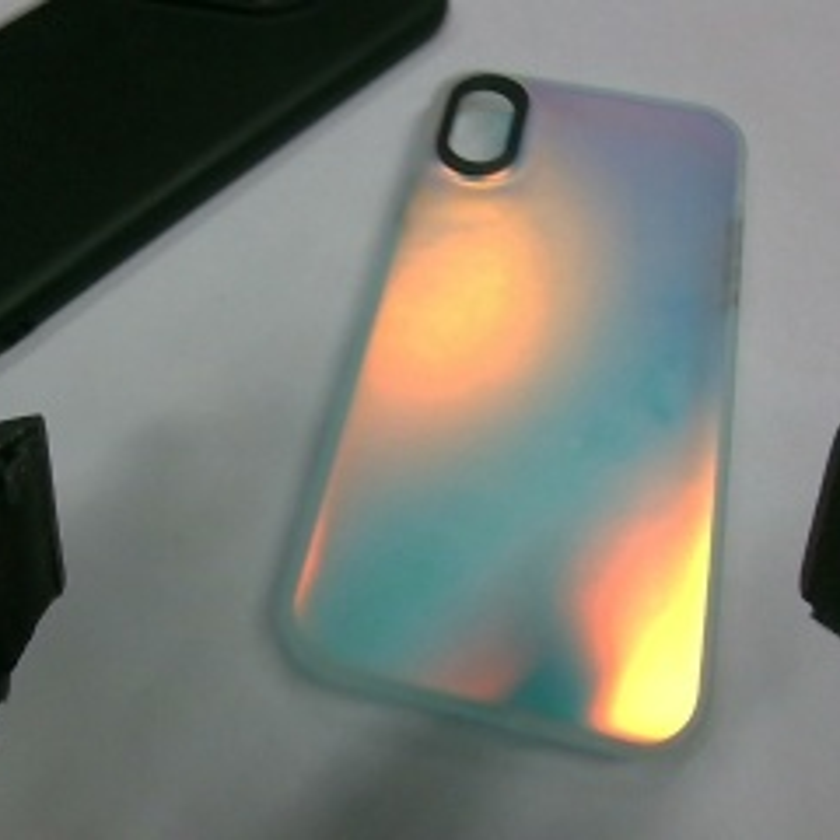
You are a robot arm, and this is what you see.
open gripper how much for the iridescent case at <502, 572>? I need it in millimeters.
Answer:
78 millimeters.
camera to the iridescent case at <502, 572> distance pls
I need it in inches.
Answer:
5.6 inches.
